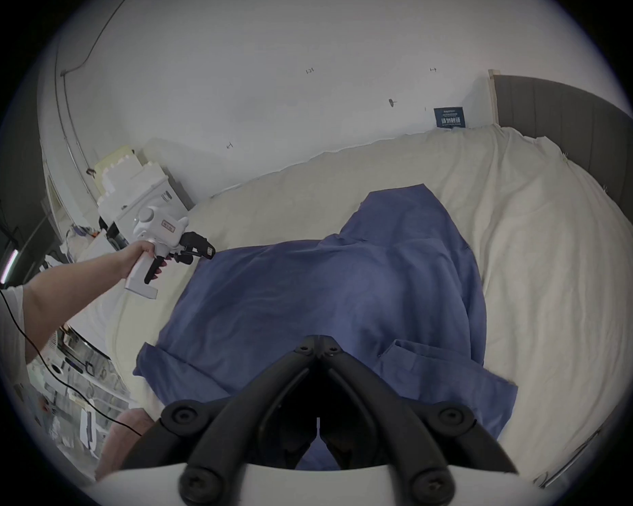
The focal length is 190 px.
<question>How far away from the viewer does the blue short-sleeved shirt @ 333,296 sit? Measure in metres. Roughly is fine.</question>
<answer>Its depth is about 0.25 metres.</answer>
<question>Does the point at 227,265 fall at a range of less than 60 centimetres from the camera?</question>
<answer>yes</answer>
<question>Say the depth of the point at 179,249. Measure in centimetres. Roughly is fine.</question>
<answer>39 centimetres from the camera.</answer>
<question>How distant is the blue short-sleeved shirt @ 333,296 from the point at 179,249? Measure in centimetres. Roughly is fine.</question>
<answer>I'd say 38 centimetres.</answer>
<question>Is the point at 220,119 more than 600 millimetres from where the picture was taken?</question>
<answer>yes</answer>
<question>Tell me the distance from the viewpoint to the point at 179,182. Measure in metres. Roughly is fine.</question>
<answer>I'd estimate 1.28 metres.</answer>
